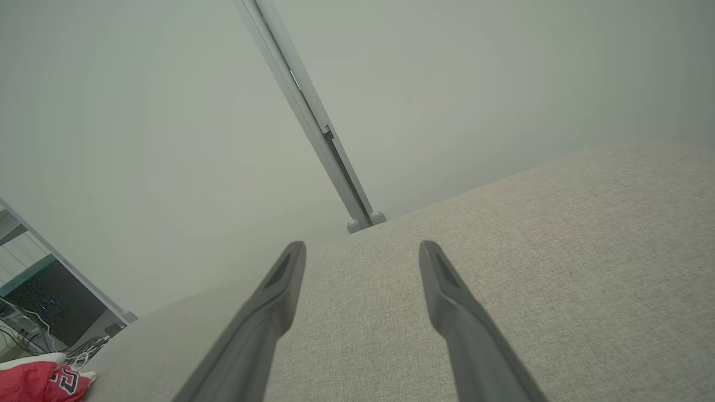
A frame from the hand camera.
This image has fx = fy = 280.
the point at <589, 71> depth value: 23.9 inches
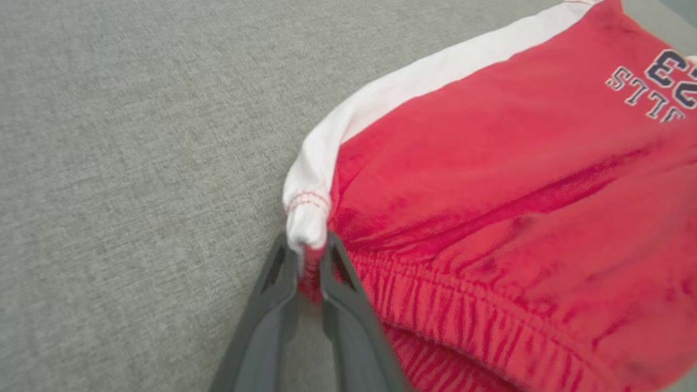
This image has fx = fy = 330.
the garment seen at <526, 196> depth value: 5.4 inches
